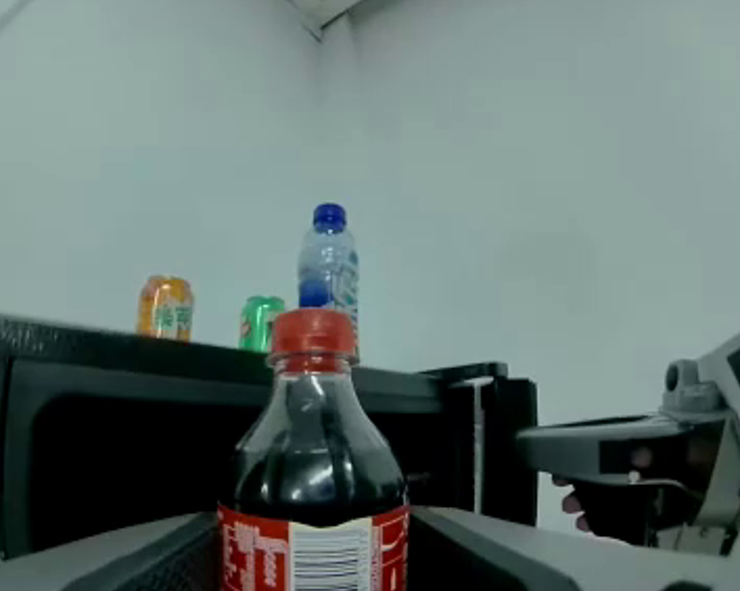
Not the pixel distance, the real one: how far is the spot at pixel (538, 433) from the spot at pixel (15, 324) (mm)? 284 mm
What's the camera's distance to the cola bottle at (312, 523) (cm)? 7.2 cm
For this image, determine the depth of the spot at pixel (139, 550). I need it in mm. 51 mm
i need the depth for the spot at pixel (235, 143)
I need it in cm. 73.9 cm
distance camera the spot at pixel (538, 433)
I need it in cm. 18.1 cm
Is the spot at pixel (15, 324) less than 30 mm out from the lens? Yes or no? no
